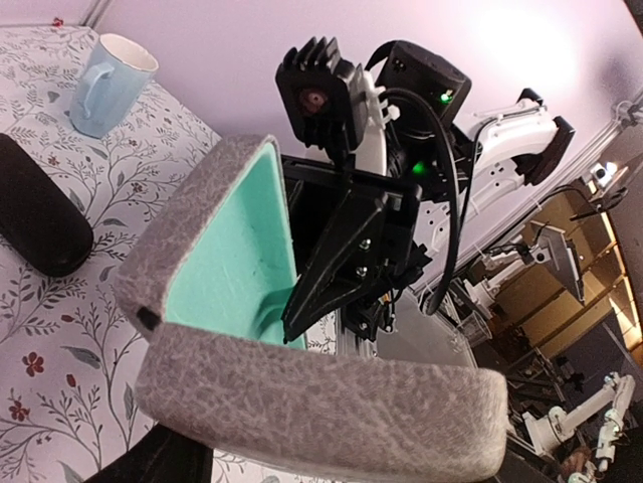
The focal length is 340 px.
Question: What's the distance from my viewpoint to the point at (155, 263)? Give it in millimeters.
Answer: That's 65 mm.

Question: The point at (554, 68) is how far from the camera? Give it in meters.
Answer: 0.558 m or so.

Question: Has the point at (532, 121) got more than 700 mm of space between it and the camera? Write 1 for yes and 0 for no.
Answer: 0

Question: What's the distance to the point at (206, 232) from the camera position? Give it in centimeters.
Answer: Somewhere near 7.6 cm.

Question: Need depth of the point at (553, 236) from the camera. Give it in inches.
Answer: 28.9 in.

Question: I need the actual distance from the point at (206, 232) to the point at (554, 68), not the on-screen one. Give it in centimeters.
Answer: 80.5 cm

